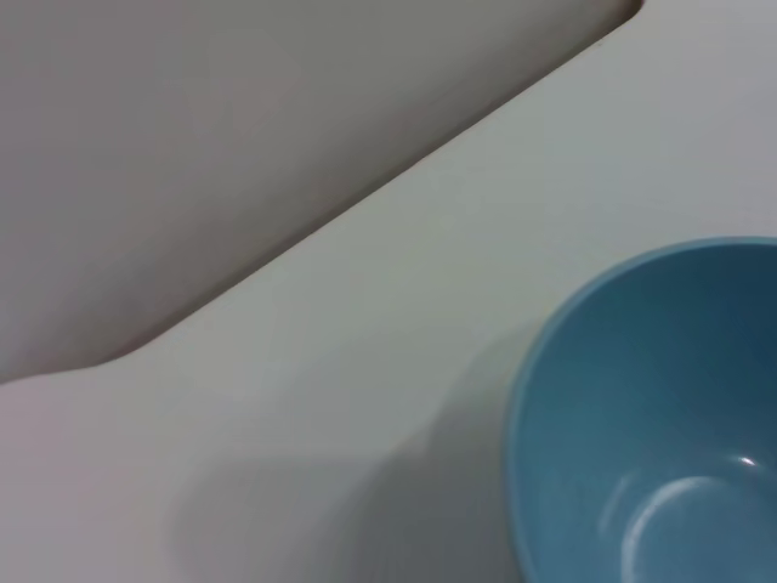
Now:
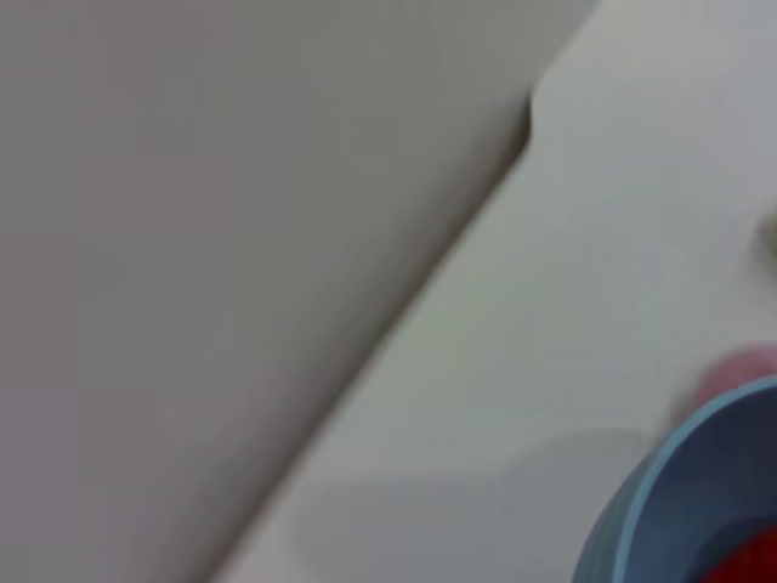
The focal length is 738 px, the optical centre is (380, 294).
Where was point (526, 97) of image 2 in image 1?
out of view
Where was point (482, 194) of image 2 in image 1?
[567, 60]
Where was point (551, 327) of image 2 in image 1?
[626, 181]
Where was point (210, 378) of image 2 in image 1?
[231, 101]
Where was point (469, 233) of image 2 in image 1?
[551, 74]
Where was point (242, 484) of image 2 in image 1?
[226, 267]
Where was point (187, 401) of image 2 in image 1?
[198, 114]
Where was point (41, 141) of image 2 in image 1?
out of view
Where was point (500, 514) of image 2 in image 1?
[523, 349]
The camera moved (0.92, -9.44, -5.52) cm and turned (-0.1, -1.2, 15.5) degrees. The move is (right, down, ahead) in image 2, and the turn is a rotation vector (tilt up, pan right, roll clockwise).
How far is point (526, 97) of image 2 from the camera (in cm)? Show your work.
In image 1: out of view, so can't triangulate
Depth by eye ≈ 46.9 cm
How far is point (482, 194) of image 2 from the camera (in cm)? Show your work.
In image 1: (567, 60)
Lens distortion: small
With the camera's turn undone = (567, 60) rotated by (0.1, 1.2, -15.5) degrees = (513, 14)
Shift in y = 14 − 194 = -180 px
Pixels from centre = 14 − 294 = -280 px
Depth = (focal length × move down − pixels from centre × move ahead) / shift = (738 × (-9.44) − (-280) × (-5.52)) / (-180) = (-6966.72 − 1545.6) / (-180) = -8512.32 / (-180) = 47.3 cm
